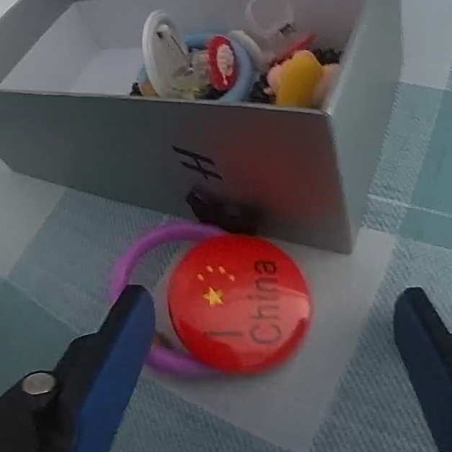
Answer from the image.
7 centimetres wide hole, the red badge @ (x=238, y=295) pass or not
Yes.
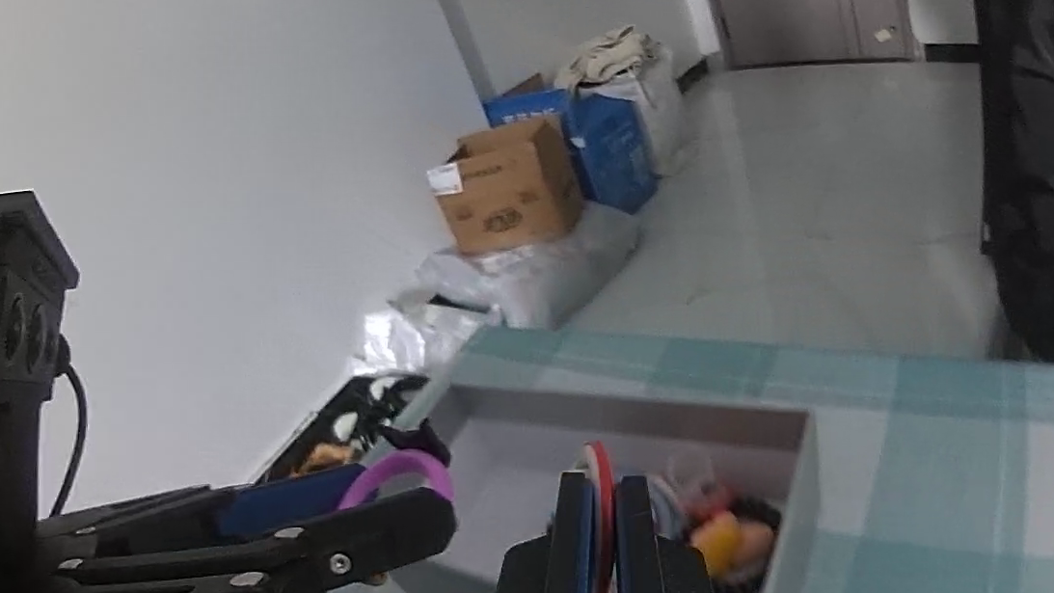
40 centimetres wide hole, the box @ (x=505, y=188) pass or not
Yes.
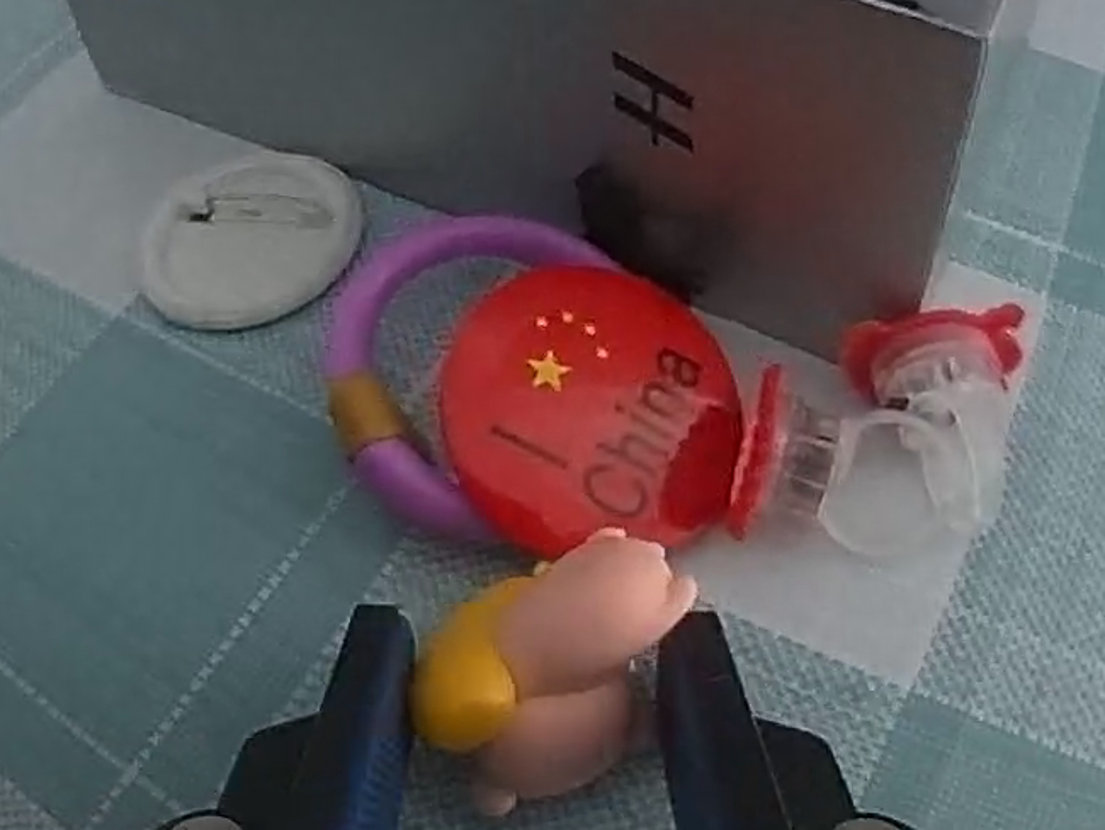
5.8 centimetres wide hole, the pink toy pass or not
Yes.
